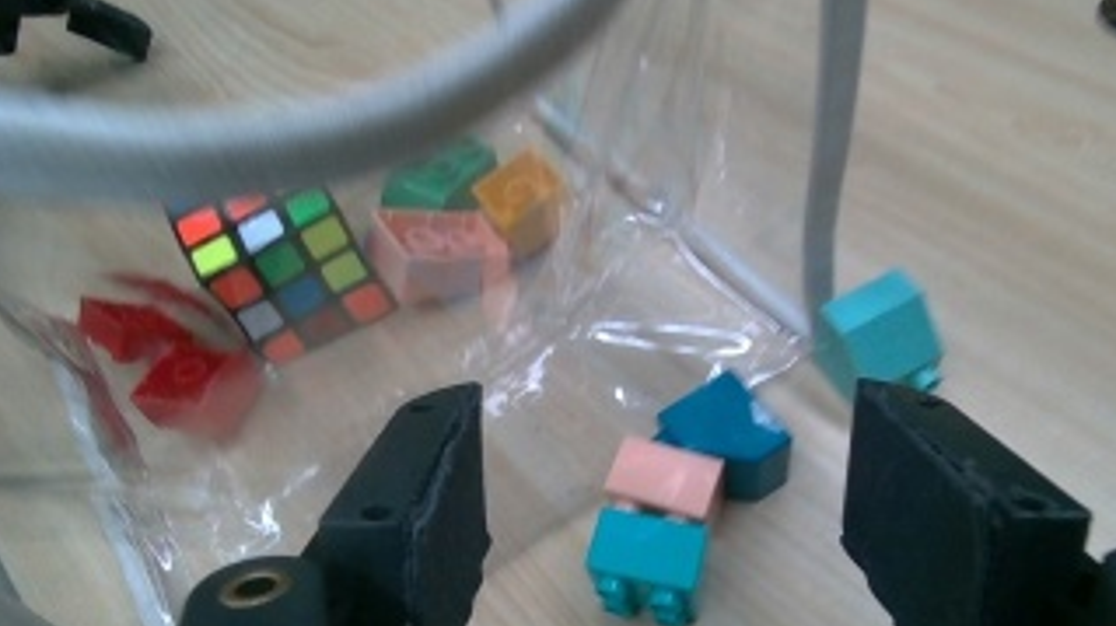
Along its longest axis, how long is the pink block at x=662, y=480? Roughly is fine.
close to 3 centimetres
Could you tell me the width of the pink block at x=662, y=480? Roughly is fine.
That'd be about 2 centimetres.
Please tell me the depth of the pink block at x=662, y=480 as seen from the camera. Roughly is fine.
The pink block at x=662, y=480 sits about 22 centimetres away.
